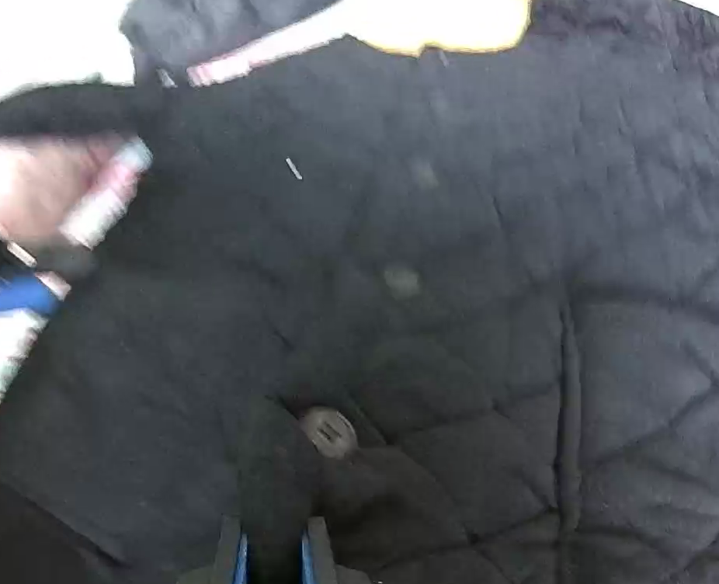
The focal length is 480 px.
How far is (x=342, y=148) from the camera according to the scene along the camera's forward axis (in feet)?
0.92

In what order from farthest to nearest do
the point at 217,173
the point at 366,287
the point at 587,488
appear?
the point at 217,173 → the point at 366,287 → the point at 587,488

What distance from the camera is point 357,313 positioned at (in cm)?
22.1

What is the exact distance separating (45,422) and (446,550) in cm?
22.3

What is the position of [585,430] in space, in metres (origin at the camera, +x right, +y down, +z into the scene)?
(0.091, 0.049, 0.168)

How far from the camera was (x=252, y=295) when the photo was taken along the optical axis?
23.8 centimetres

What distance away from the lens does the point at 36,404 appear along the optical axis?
0.748 feet

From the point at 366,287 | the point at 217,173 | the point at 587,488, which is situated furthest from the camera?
the point at 217,173

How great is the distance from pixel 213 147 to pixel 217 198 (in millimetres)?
53

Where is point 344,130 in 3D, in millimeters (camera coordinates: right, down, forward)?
(-6, -102, 288)

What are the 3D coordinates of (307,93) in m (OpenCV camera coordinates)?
(-0.031, -0.140, 0.314)

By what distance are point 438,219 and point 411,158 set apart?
47mm

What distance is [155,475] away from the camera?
0.20m

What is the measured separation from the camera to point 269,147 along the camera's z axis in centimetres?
29.4

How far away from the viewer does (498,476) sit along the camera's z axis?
0.17 metres

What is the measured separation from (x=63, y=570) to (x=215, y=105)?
0.33 meters

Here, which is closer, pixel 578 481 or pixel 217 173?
pixel 578 481

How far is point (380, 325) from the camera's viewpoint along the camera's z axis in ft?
0.70

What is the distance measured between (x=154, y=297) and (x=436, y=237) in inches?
6.01

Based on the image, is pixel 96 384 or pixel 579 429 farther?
pixel 96 384

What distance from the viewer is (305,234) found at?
25.2 cm

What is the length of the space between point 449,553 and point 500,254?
5.22 inches
